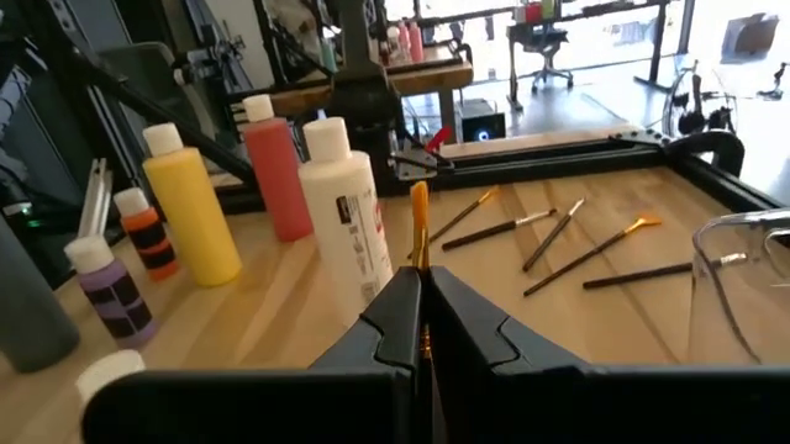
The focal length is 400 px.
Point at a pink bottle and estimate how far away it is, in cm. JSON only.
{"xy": [267, 133], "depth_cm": 41.6}
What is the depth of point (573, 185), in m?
0.481
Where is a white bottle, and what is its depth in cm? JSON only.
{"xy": [338, 186], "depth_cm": 25.6}
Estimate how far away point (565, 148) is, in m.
0.542
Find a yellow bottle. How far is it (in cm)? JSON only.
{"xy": [177, 173], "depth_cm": 35.6}
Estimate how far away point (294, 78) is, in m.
1.748
